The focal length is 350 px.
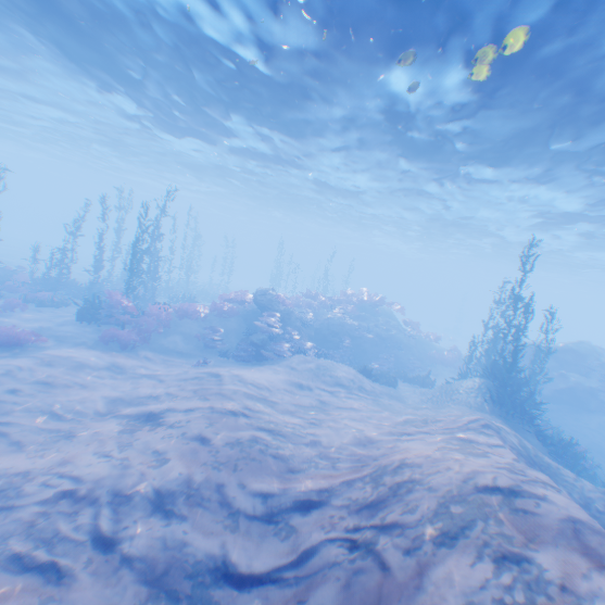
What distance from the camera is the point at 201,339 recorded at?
58.9 ft

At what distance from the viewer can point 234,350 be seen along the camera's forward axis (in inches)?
753

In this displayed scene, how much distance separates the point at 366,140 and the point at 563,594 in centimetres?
1836

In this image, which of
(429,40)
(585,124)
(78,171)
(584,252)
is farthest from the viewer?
(78,171)

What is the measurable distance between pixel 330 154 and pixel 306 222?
1441 inches

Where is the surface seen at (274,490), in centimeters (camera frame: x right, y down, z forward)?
(-54, 358, 684)

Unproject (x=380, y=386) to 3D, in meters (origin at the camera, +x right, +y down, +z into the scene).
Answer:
(4.04, 4.25, 18.08)

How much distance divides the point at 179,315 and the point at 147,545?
14457mm

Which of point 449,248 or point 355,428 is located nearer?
point 355,428

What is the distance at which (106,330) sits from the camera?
16.3 m

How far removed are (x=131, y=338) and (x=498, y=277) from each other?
271 ft

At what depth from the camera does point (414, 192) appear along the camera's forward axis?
25.7 meters

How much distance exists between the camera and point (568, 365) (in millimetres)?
22717

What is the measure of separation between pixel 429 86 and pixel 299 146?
1058 centimetres

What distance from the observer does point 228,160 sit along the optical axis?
28.6 meters

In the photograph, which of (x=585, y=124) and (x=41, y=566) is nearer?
(x=41, y=566)

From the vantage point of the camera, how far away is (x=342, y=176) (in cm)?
2570

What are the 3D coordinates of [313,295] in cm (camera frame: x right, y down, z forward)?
(86, -57, 2695)

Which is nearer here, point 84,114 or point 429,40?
point 429,40

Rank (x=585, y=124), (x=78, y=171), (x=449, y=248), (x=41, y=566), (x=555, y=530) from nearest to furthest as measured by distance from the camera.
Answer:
(x=555, y=530) → (x=41, y=566) → (x=585, y=124) → (x=449, y=248) → (x=78, y=171)

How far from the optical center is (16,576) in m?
4.87

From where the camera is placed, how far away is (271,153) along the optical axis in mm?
24052

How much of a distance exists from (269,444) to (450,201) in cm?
2388
